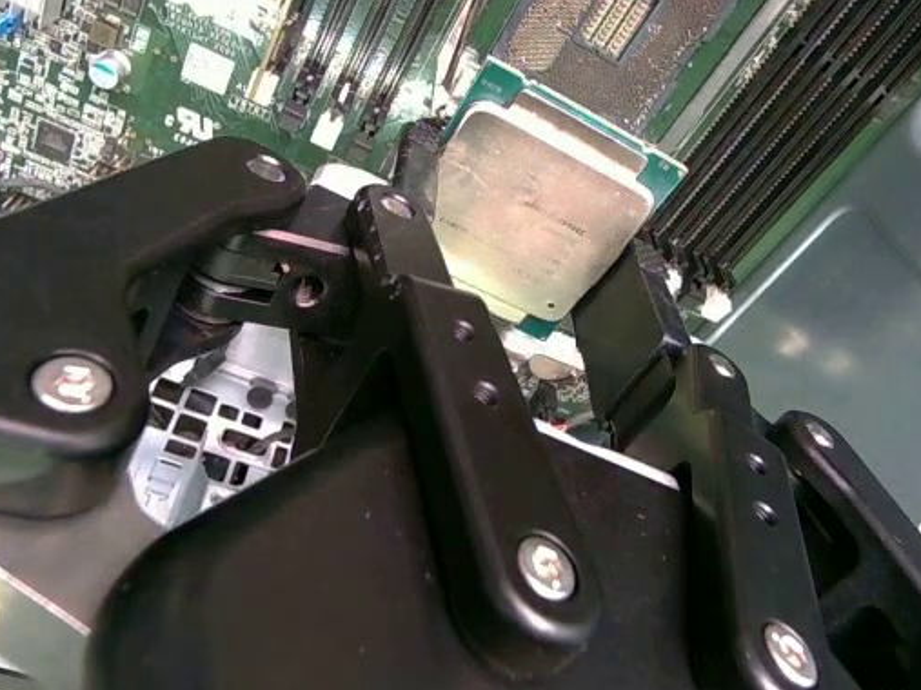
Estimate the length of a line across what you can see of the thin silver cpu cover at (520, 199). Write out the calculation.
Physical size ≈ 4.3 cm
Edges: (448, 143), (607, 266)
Apparent size = √((607 − 448)² + (266 − 143)²) = 201 px
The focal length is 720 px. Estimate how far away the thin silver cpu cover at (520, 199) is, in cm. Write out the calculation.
Depth = focal length × physical size ÷ apparent size = 720 × 4.3 ÷ 201 = 15.4 cm
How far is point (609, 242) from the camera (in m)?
0.150
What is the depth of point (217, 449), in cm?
27.5
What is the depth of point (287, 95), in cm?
20.3
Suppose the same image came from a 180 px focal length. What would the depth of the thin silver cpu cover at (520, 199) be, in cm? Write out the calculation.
Depth = focal length × physical size ÷ apparent size = 180 × 4.3 ÷ 201 = 3.9 cm
